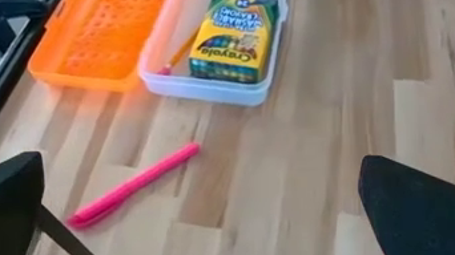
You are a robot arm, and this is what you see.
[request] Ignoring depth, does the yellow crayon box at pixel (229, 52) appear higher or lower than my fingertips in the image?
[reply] Higher
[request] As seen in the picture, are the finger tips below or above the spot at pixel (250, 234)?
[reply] Above
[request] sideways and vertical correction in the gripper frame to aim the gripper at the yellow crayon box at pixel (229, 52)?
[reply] 1.8 inches to the right, 1.8 inches down
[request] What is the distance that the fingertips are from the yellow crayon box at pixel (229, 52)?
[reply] Around 13.2 inches
